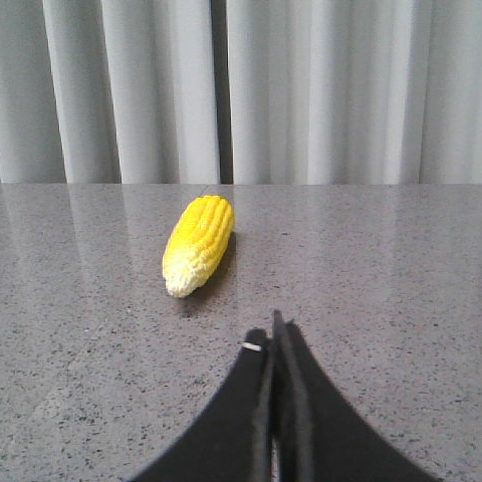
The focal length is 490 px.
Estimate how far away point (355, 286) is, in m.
0.40
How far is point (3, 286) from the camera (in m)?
0.42
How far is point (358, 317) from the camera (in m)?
0.36
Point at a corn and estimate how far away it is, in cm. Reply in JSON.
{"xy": [199, 240], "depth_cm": 40.0}
